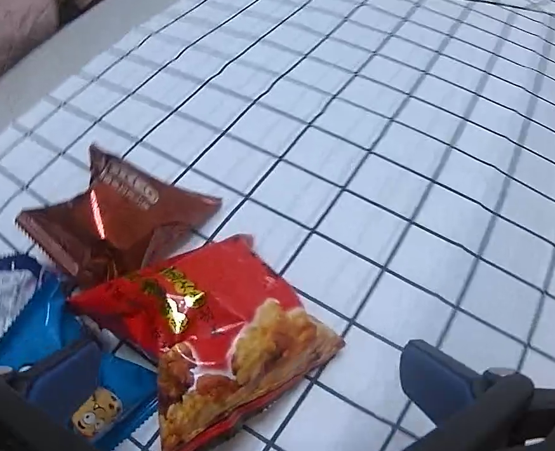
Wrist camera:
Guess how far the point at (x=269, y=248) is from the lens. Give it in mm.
275 mm
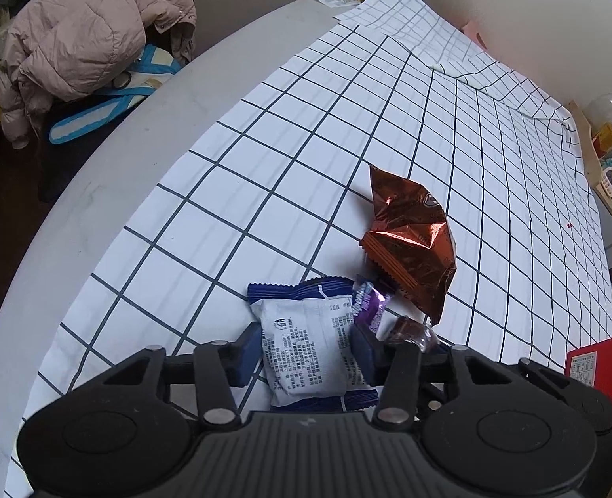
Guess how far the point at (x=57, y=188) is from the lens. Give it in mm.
452 mm
